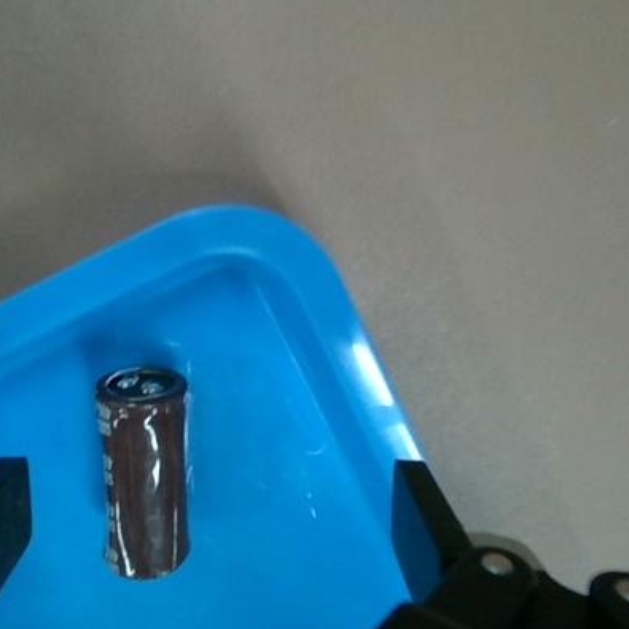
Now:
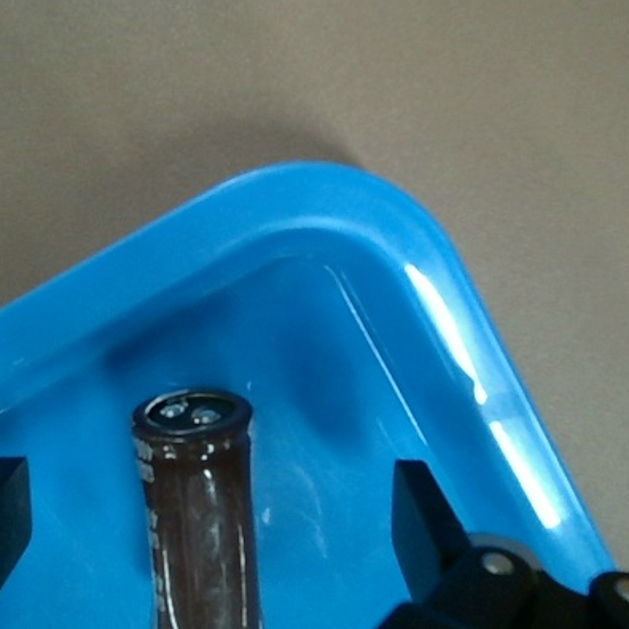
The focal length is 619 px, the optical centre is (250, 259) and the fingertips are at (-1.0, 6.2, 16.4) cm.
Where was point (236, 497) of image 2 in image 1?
[172, 447]
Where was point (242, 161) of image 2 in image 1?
[188, 196]
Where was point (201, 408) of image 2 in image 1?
[149, 381]
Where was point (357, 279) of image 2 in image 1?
[275, 295]
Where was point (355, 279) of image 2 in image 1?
[274, 294]
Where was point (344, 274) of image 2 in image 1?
[266, 288]
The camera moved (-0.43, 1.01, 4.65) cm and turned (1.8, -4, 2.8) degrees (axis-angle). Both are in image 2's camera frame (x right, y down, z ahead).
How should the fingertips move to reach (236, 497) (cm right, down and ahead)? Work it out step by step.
Match in image 1: (172, 447)
Lens distortion: small
Corrected for the turn = (172, 447) rotated by (-1.8, 4, -2.8) degrees = (225, 470)
Parallax in y = 470 - 497 = -27 px
Pixels from centre = 470 - 259 = 211 px
Depth = (focal length * move down - pixels from centre * move ahead) / parallax = (619 * 1.01 - 211 * 4.65) / (-27) = (625.19 - 981.15) / (-27) = -355.96 / (-27) = 13.2 cm
Right of the camera = (x - centre x) * depth / focal length = (236 - 250) * 13.2 / 619 = -0.3 cm
Down from the camera = (y - centre y) * depth / focal length = (497 - 259) * 13.2 / 619 = 5.1 cm
Offset = (right, down, depth) - fingertips = (-0.3, 5.1, 13.2) - (-1.0, 6.2, 16.4) = (0.7, -1.1, -3.2) cm
Between the fingers? maybe
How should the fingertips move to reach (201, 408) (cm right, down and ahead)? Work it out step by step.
Match in image 1: (149, 381)
Lens distortion: small
Corrected for the turn = (149, 381) rotated by (-1.8, 4, -2.8) degrees = (199, 404)
Parallax in y = 404 - 408 = -4 px, too small to triangulate
Depth ~ 14.7 cm
Right of the camera = (x - centre x) * depth / focal length = (201 - 250) * 14.7 / 619 = -1.2 cm
Down from the camera = (y - centre y) * depth / focal length = (408 - 259) * 14.7 / 619 = 3.5 cm
Offset = (right, down, depth) - fingertips = (-1.2, 3.5, 14.7) - (-1.0, 6.2, 16.4) = (-0.2, -2.7, -1.7) cm
Between the fingers? no
